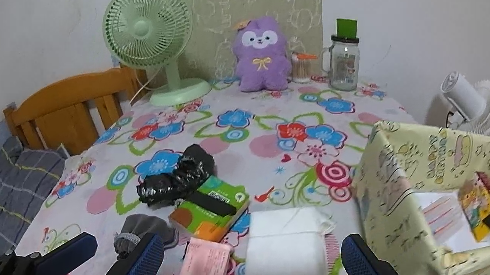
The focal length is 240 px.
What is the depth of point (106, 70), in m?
0.648
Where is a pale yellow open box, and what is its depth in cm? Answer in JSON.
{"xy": [399, 215], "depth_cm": 13.8}
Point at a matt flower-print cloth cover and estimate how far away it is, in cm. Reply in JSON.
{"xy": [330, 124], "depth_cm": 41.4}
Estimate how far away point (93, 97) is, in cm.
69.6
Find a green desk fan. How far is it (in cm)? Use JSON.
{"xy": [147, 25], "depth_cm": 39.1}
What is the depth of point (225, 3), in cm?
55.1
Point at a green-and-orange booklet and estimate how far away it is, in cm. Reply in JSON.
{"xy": [212, 210], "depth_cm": 23.7}
